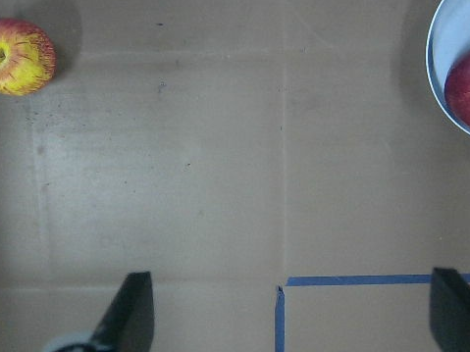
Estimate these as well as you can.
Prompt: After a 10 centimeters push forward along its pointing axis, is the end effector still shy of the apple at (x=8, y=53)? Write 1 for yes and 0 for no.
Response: 1

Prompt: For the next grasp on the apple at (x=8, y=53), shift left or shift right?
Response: left

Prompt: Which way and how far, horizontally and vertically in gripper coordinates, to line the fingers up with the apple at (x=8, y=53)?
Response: left by 22.2 centimeters / up by 8.9 centimeters

